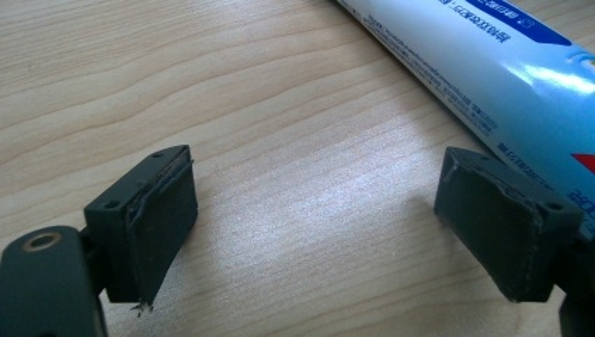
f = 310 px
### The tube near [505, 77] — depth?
95 mm

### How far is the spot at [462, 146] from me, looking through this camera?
115 mm

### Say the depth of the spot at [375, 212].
104 mm

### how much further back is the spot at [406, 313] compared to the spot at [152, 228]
24 mm

